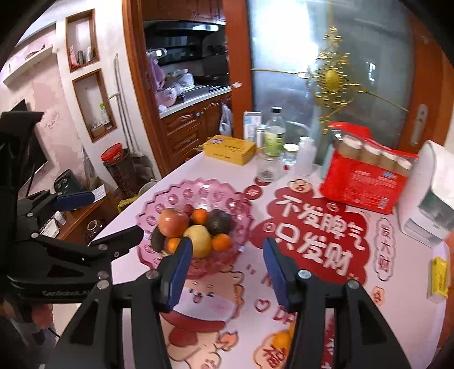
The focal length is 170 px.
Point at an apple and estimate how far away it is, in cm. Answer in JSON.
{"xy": [174, 220], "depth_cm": 35.2}
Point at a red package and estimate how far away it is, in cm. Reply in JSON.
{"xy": [368, 174], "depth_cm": 35.3}
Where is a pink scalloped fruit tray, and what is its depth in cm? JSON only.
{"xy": [186, 196], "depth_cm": 46.3}
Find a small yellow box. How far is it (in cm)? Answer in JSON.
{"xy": [234, 150], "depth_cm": 60.6}
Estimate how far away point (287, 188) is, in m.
0.52
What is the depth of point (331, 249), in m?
0.35
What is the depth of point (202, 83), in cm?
171.2
